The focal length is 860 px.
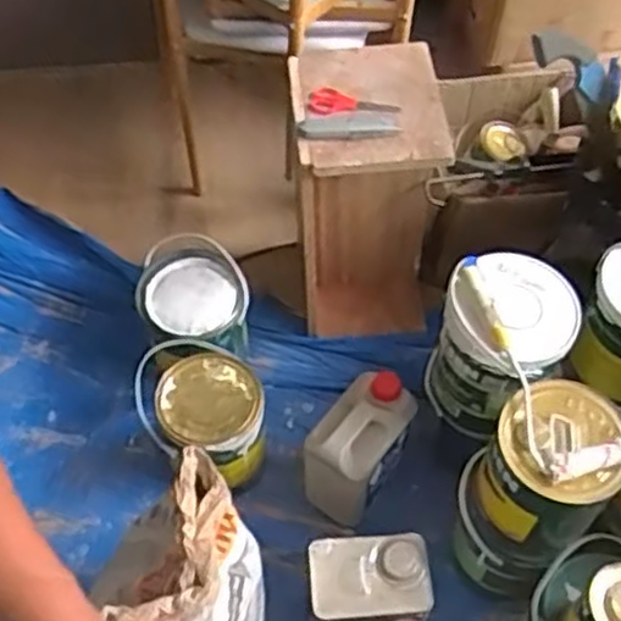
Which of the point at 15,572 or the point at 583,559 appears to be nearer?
the point at 15,572

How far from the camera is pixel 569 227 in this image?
1.488 m

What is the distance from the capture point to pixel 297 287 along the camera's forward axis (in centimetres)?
185.2

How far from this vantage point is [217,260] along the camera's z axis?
5.073 ft

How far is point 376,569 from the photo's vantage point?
46.78 inches

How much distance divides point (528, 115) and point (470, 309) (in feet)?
2.556

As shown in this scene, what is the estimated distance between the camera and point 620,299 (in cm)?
118.3

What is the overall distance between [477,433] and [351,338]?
17.45 inches

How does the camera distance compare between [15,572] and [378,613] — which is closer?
[15,572]

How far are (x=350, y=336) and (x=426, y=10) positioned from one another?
847 millimetres

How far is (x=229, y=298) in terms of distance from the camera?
152.2 centimetres

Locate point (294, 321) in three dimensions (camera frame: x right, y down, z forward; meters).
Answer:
(-0.031, 0.025, 1.798)

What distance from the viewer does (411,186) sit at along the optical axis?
151.6cm

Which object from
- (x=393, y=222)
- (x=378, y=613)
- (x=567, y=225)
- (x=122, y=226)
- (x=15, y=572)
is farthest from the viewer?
(x=122, y=226)

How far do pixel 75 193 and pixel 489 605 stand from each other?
137.7cm

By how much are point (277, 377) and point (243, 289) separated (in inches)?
9.23

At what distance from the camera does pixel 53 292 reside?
5.974ft

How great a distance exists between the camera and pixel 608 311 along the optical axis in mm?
1195

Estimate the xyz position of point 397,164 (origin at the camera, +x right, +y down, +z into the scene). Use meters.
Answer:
(0.133, -0.221, 1.312)

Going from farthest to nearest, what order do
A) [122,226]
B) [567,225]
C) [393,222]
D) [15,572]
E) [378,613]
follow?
[122,226], [393,222], [567,225], [378,613], [15,572]

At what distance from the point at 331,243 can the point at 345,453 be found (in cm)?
46.5

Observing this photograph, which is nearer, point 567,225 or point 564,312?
point 564,312

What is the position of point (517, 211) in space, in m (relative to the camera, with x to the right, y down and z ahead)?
(0.375, -0.177, 1.548)
